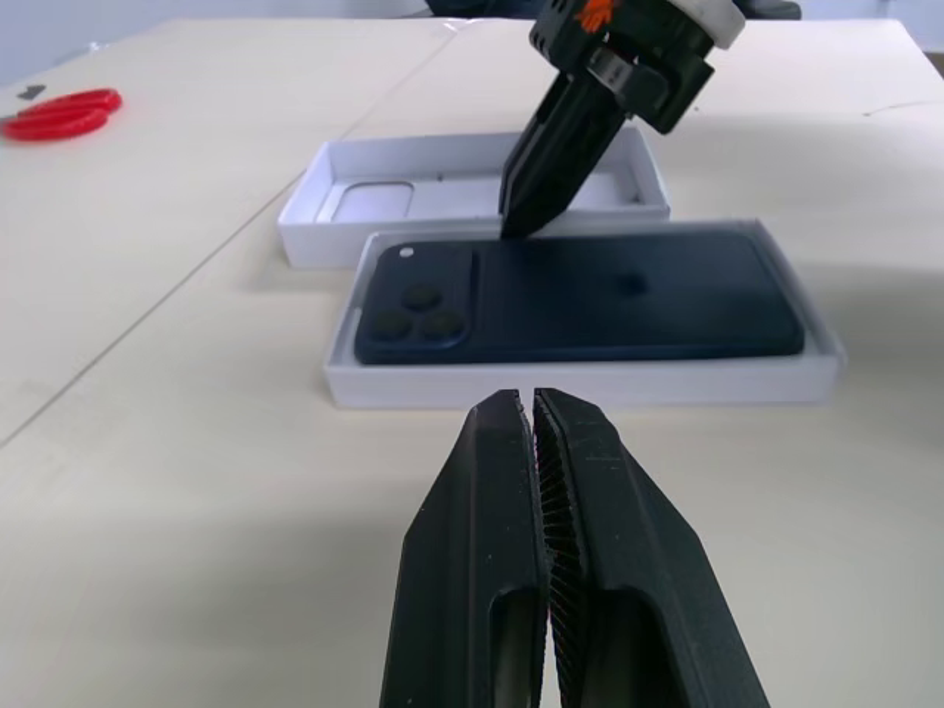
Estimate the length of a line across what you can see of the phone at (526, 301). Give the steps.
Actual span ≈ 15.4 cm
Endpoints: (363, 308), (780, 292)
Apparent span = √((780 − 363)² + (308 − 292)²) = 417 px
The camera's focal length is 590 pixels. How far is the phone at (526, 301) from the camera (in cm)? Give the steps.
Depth = focal length × actual span / apparent span = 590 × 15.4 / 417 = 21.8 cm
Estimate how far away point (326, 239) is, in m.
0.269
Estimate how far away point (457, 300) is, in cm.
22.1
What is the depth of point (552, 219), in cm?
25.1
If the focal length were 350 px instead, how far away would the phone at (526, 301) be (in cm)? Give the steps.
Depth = focal length × actual span / apparent span = 350 × 15.4 / 417 = 12.9 cm
